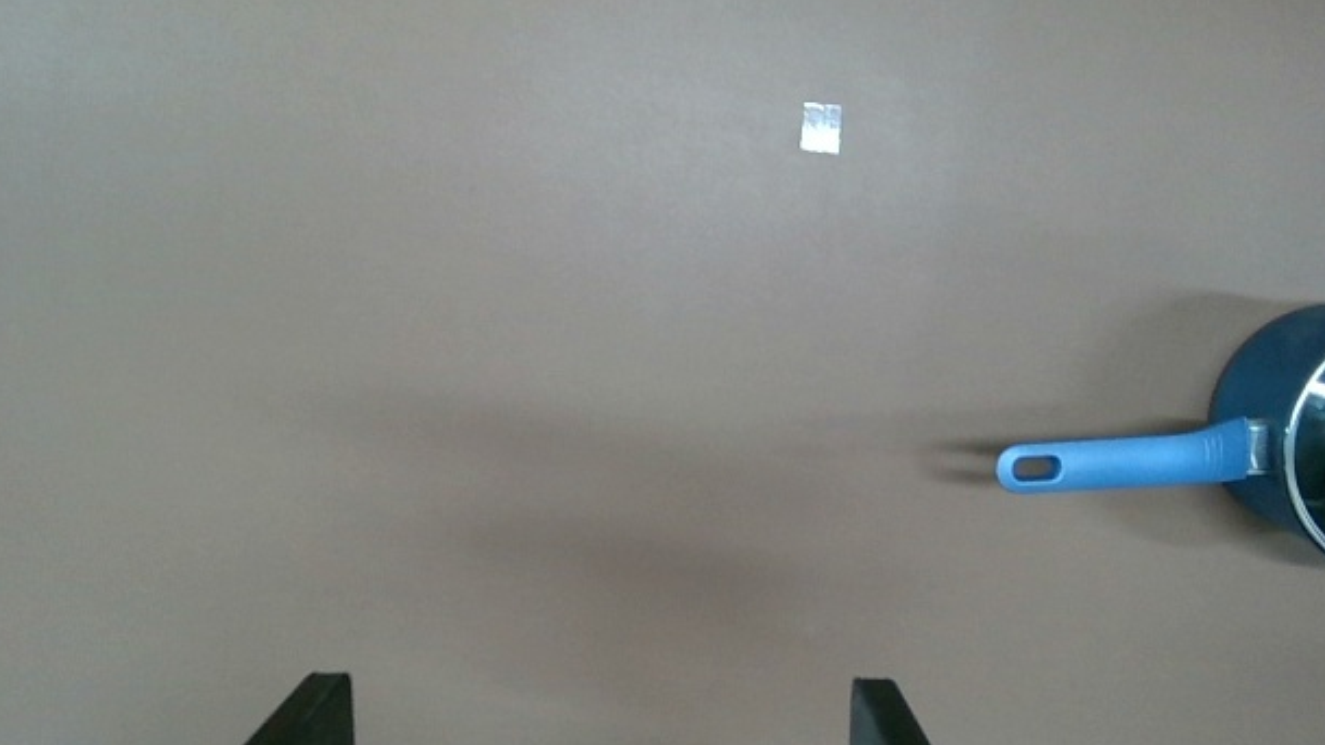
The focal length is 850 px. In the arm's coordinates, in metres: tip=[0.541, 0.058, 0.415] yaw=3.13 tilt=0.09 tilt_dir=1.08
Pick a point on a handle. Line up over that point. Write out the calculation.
Handle: pixel (1132, 465)
Where the gripper would land: (670, 360)
Error right in the picture ≈ 0.270 m
Error up in the picture ≈ -0.048 m
Picture right, in the arm's axes = (cos(yaw), sin(yaw)) = (cos(3.13), sin(3.13)) = (-1.000, 0.012)
Picture up, in the arm's axes = (-sin(yaw), cos(yaw)) = (-0.012, -1.000)
Move = error right * picture right + error up * picture up = 0.270 * (-1.000, 0.012) + (-0.048) * (-0.012, -1.000) = (-0.269, 0.051) m
New position = tip + move = (0.541, 0.058) + (-0.269, 0.051) = (0.272, 0.109) m
Length of the move = sqrt((-0.269)^2 + 0.051^2) = 0.274 m
Lined up before moving (within 0.02 m)? 0.274 >= 0.02, so no
